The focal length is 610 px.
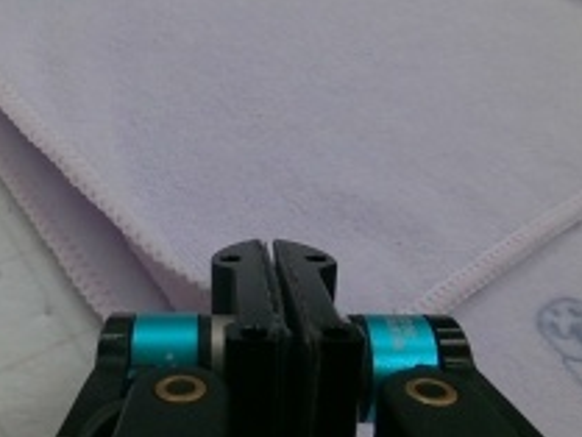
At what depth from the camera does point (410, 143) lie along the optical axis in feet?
0.646

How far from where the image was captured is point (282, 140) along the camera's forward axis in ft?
0.587

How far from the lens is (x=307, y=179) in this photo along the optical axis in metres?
0.172

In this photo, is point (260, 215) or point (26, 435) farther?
point (260, 215)

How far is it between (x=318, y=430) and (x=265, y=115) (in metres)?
0.123

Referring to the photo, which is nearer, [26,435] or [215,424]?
[215,424]

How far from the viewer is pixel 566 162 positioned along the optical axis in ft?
0.709

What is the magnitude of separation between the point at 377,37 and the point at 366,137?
0.197 ft

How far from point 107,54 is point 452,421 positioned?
0.152 m

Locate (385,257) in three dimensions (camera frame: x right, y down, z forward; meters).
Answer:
(0.024, 0.010, 0.161)

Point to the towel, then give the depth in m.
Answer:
[343,84], 0.207 m

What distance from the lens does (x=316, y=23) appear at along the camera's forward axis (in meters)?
0.227

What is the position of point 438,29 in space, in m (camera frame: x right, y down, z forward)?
(0.056, -0.073, 0.252)

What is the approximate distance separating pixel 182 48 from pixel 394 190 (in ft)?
0.260

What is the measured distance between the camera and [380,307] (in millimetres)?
141

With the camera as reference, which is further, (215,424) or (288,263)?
(288,263)

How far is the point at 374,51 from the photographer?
227mm

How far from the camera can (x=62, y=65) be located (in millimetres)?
171
